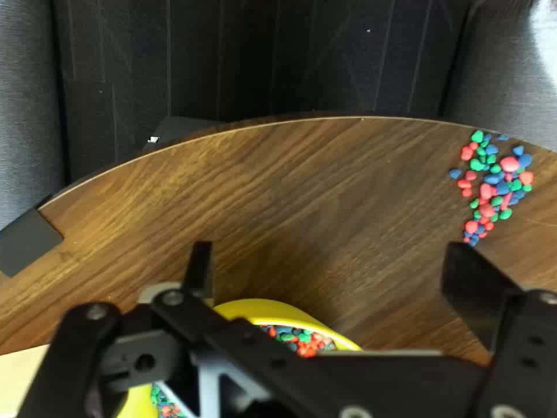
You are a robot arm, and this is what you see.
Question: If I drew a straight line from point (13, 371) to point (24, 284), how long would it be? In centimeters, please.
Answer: Close to 6.0 cm.

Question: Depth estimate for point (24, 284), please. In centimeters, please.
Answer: Roughly 28.0 cm.

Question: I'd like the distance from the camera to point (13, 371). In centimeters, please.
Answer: The camera is 27.8 cm from point (13, 371).

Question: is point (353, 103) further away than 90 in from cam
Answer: No

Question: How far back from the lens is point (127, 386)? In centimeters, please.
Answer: Estimated at 11.1 cm.

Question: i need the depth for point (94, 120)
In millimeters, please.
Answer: Roughly 1052 mm from the viewpoint.

